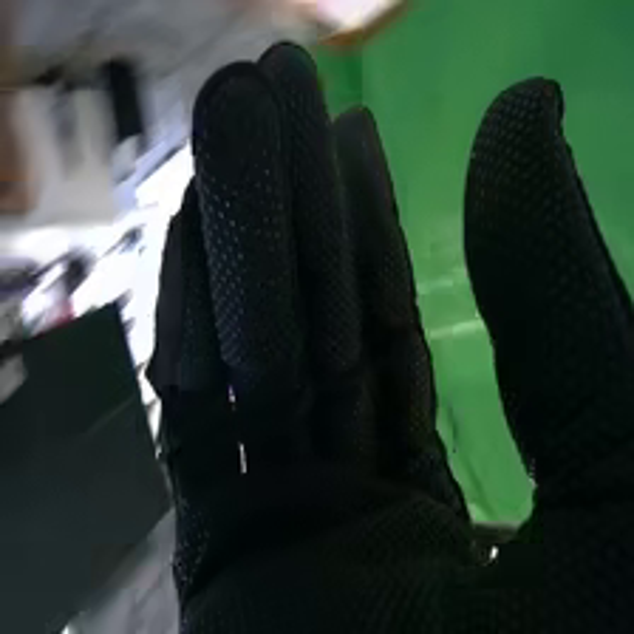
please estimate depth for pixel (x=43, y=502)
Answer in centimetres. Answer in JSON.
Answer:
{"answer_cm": 65.2}
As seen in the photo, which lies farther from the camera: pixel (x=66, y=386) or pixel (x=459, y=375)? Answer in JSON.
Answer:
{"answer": "pixel (x=459, y=375)"}
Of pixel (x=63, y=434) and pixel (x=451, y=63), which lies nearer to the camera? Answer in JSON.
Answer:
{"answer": "pixel (x=63, y=434)"}
